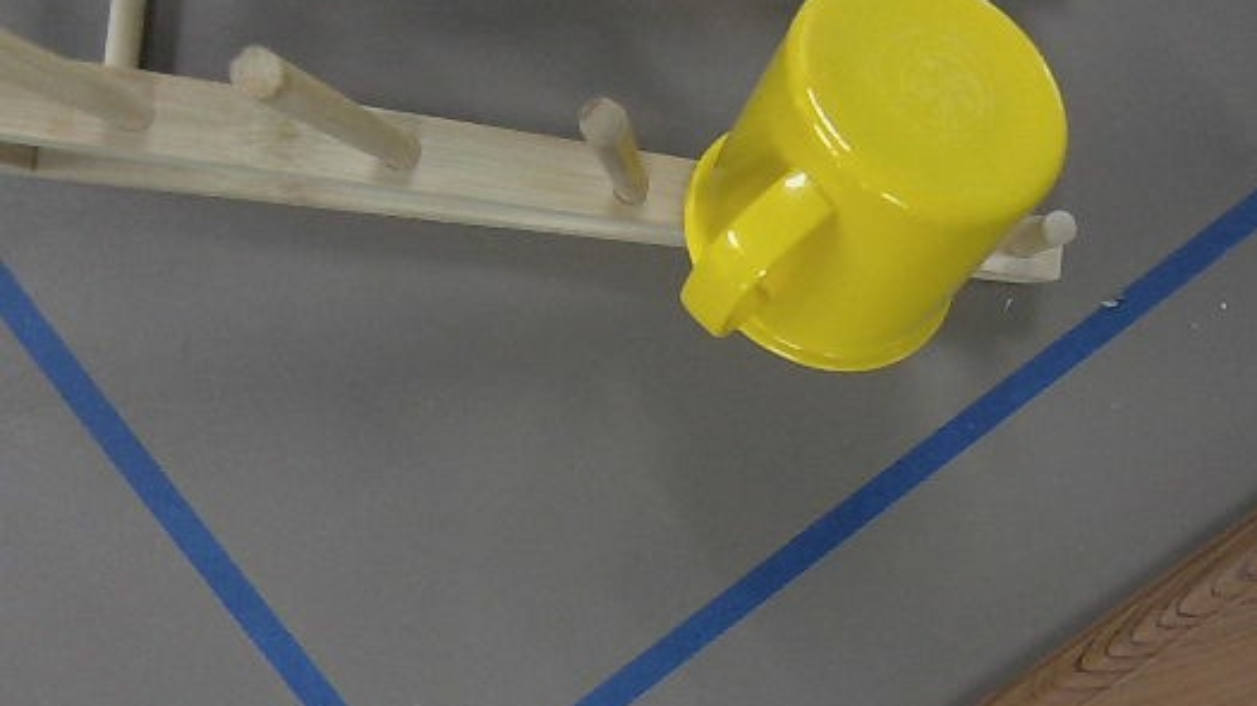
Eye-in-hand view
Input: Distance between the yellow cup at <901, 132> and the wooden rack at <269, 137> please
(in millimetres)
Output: 146
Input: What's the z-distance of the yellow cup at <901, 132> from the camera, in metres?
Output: 0.227
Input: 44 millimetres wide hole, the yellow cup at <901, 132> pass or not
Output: No.
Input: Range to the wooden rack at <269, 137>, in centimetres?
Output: 25.8
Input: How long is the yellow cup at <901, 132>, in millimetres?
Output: 93
